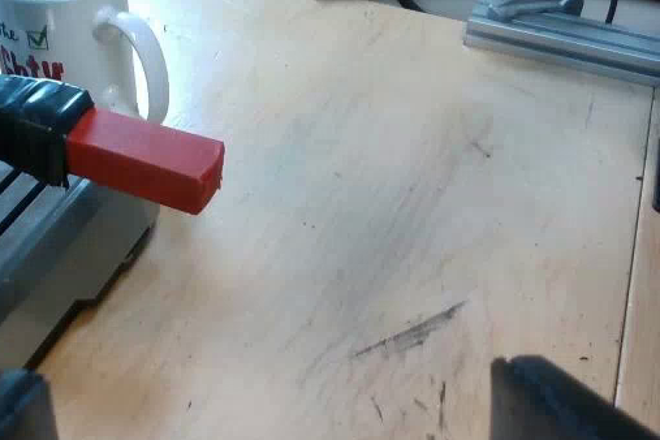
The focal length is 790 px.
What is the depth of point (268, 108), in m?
0.522
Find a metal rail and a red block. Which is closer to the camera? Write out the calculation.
Metal rail: pixel (563, 33), depth ~ 56.2 cm
Red block: pixel (146, 163), depth ~ 23.8 cm
Compare the depths: 23.8 < 56.2
Answer: red block
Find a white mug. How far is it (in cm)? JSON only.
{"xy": [61, 26], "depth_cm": 43.4}
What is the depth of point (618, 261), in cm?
42.8
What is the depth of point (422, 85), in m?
0.545
